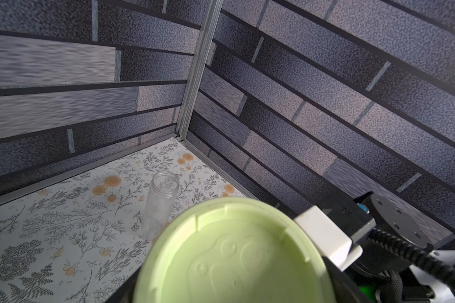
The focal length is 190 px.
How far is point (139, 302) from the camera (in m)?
0.07
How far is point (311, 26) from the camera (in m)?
0.51
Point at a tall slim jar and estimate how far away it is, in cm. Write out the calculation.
Pixel: (163, 200)
Edges: (146, 202), (172, 209)
Size in the image = √((172 - 146)² + (209 - 202)²) = 27 px
Real size ≈ 5.3 cm
Distance from the camera = focal length · real size / size in the image = 190 · 5.3 / 27 = 37.3 cm
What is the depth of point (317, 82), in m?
0.54
